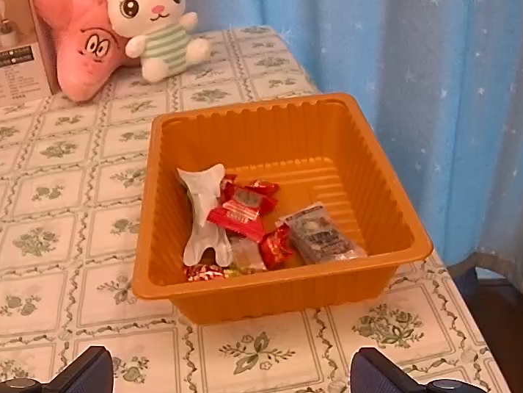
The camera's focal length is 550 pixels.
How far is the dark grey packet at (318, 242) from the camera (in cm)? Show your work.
True span: about 4.0 cm
Opposite edges: (302, 257), (336, 226)
Span in pixels = sqrt((336 - 302)^2 + (257 - 226)^2) = 46 px
Depth = focal length * true span / span in pixels = 550 * 4.0 / 46 = 47.8 cm
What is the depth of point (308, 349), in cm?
39.7
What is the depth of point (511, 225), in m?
1.261
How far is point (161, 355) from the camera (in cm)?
40.9
